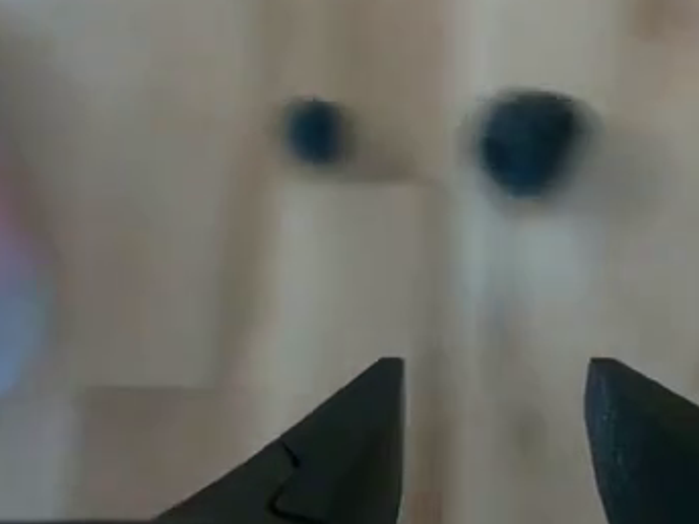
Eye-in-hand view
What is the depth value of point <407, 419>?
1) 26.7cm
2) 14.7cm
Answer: 2
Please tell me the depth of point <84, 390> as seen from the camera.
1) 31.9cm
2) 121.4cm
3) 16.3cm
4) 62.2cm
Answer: 3
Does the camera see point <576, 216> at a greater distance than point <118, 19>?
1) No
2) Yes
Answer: 1
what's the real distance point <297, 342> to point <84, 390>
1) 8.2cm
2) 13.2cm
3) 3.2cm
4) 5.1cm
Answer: 4
